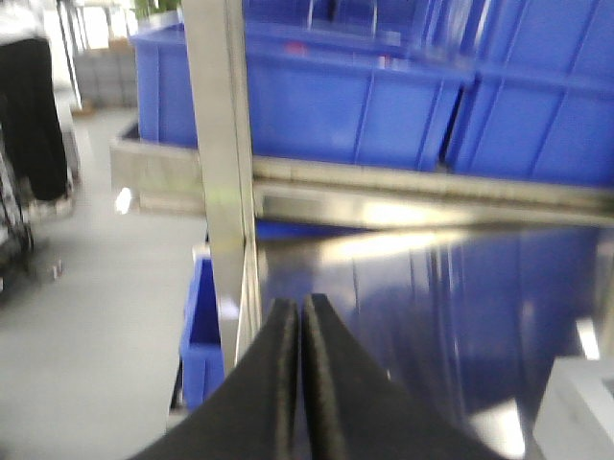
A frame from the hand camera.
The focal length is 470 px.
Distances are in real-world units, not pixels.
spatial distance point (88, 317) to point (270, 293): 139.8 cm
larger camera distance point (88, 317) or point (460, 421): point (88, 317)
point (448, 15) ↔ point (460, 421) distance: 70.7 cm
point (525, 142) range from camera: 72.4 cm
